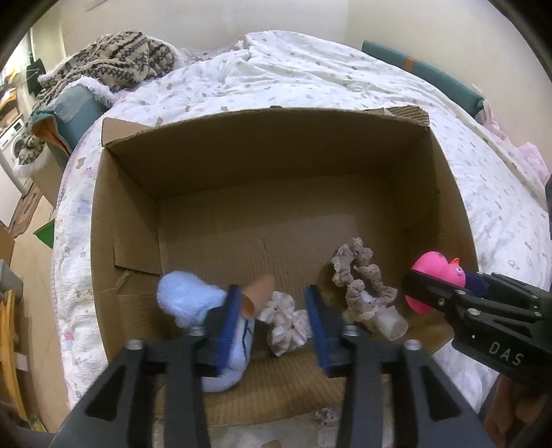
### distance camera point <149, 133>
11.0 cm

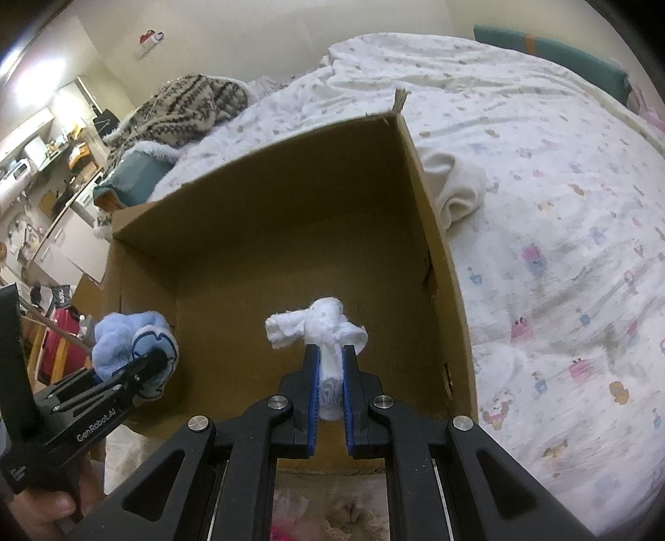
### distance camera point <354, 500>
13.4 cm

